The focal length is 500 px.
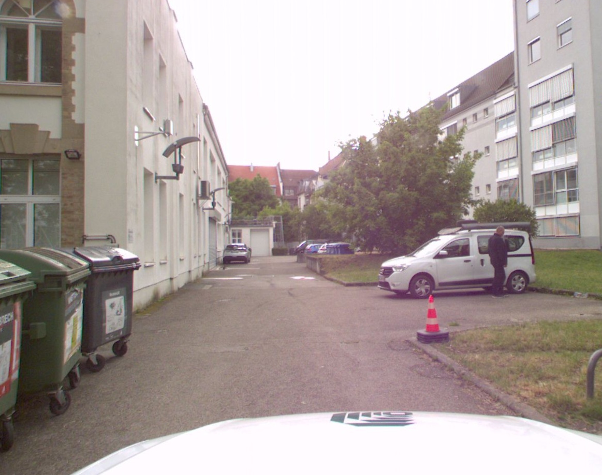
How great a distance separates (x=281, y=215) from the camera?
78.2m

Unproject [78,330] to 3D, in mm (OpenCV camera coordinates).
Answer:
(-2086, 877, 5177)

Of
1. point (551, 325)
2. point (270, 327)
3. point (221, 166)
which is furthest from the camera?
point (221, 166)

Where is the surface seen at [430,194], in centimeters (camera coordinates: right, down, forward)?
(633, -204, 2346)

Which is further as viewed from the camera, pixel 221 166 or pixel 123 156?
pixel 221 166

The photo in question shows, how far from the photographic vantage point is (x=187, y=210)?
791 inches

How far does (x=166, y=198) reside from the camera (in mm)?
15403

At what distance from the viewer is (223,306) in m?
12.6

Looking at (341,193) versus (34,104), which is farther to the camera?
(341,193)

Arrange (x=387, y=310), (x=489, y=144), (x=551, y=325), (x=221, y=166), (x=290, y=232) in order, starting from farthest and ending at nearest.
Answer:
(x=290, y=232) > (x=221, y=166) > (x=489, y=144) > (x=387, y=310) > (x=551, y=325)

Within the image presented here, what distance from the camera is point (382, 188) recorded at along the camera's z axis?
2487cm

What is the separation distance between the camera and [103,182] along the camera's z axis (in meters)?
10.6

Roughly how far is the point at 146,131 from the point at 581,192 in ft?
95.2

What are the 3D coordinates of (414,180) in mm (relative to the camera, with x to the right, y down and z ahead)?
(5483, -2692, 23292)

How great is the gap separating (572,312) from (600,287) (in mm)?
4898

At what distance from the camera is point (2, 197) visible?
425 inches

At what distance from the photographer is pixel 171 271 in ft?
52.3

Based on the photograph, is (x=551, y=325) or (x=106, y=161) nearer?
(x=551, y=325)

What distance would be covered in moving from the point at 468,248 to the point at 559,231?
2126 centimetres

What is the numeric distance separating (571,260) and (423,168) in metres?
8.43

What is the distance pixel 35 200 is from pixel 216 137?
76.3ft

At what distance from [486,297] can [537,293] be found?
199 centimetres

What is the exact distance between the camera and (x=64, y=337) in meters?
4.70
